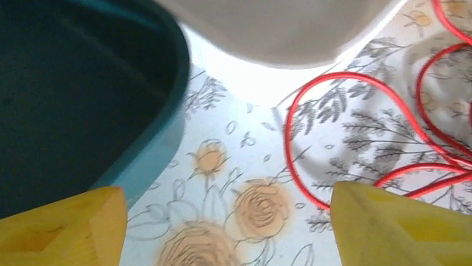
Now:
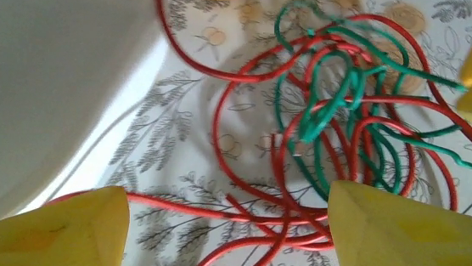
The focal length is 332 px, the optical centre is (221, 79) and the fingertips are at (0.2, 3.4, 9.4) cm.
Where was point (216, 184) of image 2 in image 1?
[411, 124]
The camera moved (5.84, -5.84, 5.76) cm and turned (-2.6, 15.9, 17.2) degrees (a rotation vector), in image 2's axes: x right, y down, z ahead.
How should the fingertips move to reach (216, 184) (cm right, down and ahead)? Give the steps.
In image 1: (411, 124)
Lens distortion: small
Corrected for the turn = (411, 124) rotated by (2.6, -15.9, -17.2) degrees = (306, 66)
Disparity in y = 66 - 184 = -118 px
Pixels from centre = 66 - 79 = -13 px
Depth = (focal length · move down - pixels from centre · move ahead) / disparity = (332 · (-5.84) - (-13) · 5.76) / (-118) = (-1938.88 - (-74.88)) / (-118) = -1864 / (-118) = 15.8 cm
Right of the camera = (x - centre x) · depth / focal length = (216 - 221) · 15.8 / 332 = -0.2 cm
Down from the camera = (y - centre y) · depth / focal length = (184 - 79) · 15.8 / 332 = 5.0 cm
Offset = (right, down, depth) - fingertips = (-0.2, 5.0, 15.8) - (0.2, 3.4, 9.4) = (-0.4, 1.6, 6.4) cm
Between the fingers? no
